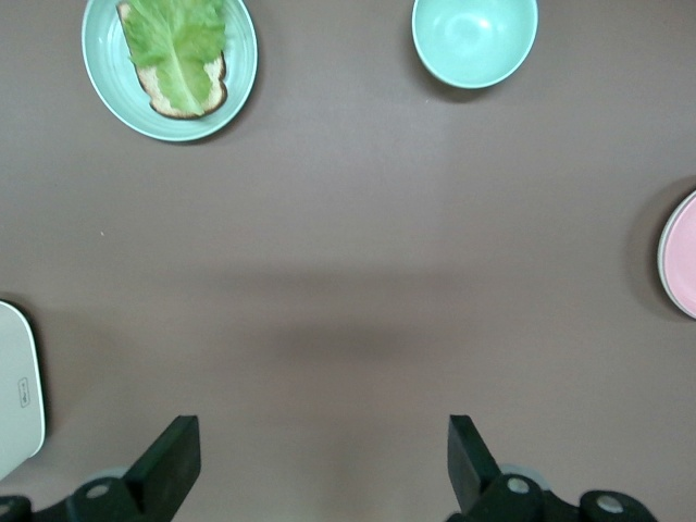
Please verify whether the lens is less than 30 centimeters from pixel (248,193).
no
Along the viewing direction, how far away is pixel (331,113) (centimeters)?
Close to 51 centimeters.
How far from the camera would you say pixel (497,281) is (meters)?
Looks like 0.55 meters.
